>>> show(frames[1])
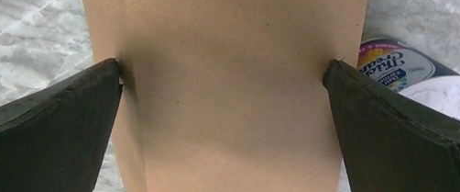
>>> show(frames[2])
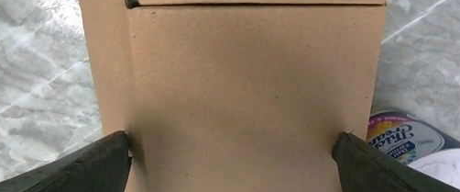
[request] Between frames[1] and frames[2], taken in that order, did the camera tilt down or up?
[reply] Up.
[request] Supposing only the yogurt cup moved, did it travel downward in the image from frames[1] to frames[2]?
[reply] Yes.
